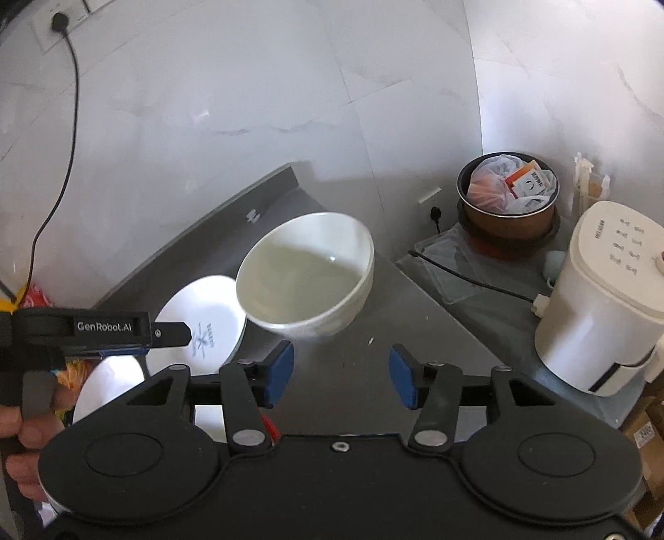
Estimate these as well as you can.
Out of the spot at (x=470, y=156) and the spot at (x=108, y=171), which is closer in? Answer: spot at (x=108, y=171)
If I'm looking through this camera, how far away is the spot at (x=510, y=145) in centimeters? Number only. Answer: 68.6
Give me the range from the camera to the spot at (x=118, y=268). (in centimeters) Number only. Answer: 45.7
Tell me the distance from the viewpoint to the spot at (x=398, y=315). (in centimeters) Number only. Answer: 32.3
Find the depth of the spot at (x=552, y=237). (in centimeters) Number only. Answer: 54.5
